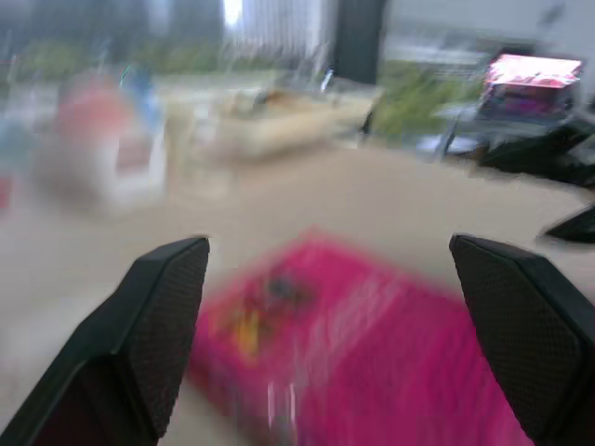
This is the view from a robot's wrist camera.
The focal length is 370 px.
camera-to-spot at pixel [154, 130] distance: 40 cm.
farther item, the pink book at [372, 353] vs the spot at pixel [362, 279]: The spot at pixel [362, 279].
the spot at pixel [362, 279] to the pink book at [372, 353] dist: 7 cm.
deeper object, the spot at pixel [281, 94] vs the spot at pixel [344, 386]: The spot at pixel [281, 94].
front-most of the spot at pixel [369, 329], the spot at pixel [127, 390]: The spot at pixel [127, 390].
